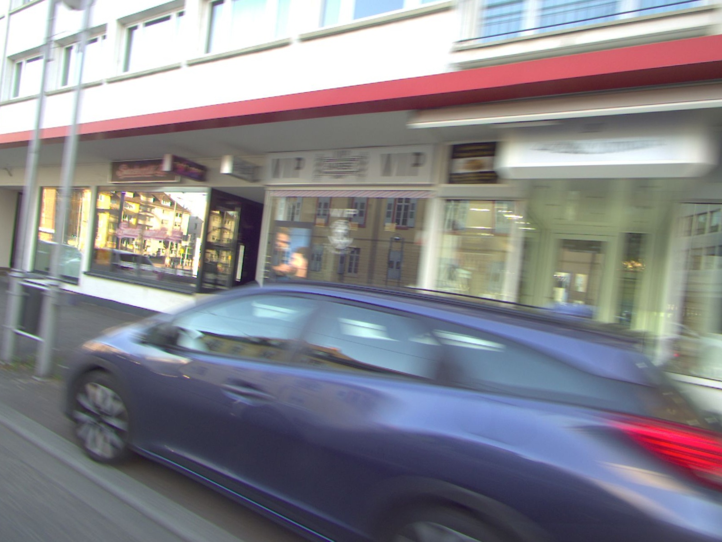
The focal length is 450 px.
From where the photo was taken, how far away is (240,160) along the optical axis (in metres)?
7.83

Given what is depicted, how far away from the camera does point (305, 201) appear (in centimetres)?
891

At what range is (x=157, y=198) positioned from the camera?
443 inches

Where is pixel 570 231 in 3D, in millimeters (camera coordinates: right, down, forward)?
(3539, -635, 7673)

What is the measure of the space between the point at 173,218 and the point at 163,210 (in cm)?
233

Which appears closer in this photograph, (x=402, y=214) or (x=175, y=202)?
(x=175, y=202)

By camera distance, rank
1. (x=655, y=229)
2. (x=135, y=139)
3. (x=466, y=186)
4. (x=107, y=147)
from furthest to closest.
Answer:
(x=107, y=147) → (x=135, y=139) → (x=655, y=229) → (x=466, y=186)

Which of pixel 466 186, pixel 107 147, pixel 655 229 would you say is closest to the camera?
pixel 466 186

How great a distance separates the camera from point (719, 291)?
520 centimetres

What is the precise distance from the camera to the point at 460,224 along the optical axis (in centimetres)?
693

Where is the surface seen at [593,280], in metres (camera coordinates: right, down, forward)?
(4.86, 0.20, 9.47)

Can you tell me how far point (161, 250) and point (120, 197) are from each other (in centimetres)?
157

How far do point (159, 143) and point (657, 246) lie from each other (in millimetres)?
8646

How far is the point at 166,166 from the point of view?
8.07m

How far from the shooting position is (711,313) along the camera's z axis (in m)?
5.21

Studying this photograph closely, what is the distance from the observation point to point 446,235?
6.48 meters

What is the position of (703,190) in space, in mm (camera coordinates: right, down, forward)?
(3571, -807, 4792)

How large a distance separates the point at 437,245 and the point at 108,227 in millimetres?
8205

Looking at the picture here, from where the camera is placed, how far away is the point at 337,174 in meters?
7.17

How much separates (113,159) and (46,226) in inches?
170

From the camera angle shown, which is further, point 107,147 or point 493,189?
point 107,147

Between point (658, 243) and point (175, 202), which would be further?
point (175, 202)

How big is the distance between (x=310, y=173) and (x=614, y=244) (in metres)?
5.07
